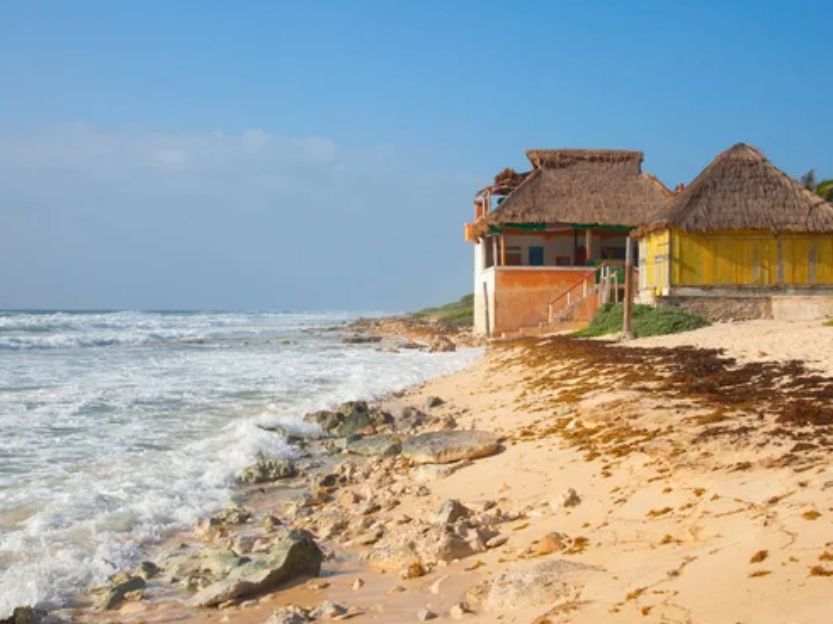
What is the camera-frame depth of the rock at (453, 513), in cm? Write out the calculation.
Opposite edges: (435, 511), (468, 511)
True size across the view ≈ 28.8 cm
Size in pixels = 468 - 435 = 33 px
Focal length ≈ 810 px
Distance = focal length * true size / size in pixels = 810 * 28.8 / 33 = 706.9 cm
